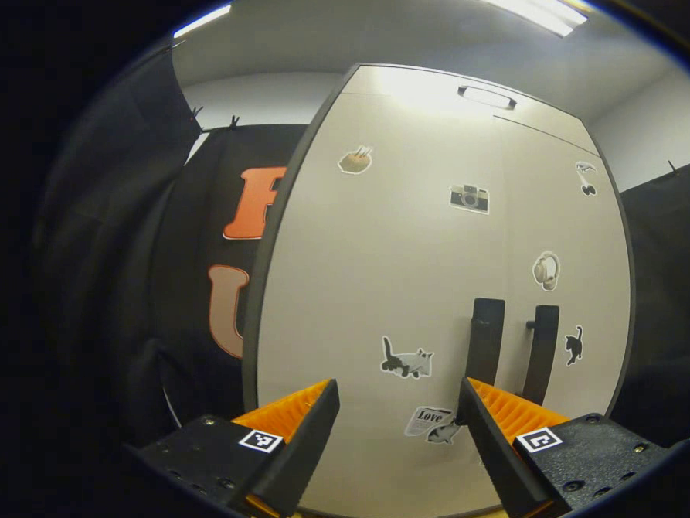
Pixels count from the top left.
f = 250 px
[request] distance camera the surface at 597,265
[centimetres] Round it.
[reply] 20 cm
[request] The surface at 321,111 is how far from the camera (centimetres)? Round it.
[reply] 31 cm
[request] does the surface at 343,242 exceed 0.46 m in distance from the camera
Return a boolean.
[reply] False
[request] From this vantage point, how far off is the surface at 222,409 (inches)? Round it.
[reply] 25 in
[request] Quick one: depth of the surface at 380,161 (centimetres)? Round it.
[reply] 27 cm
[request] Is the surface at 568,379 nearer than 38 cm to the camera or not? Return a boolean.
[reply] True
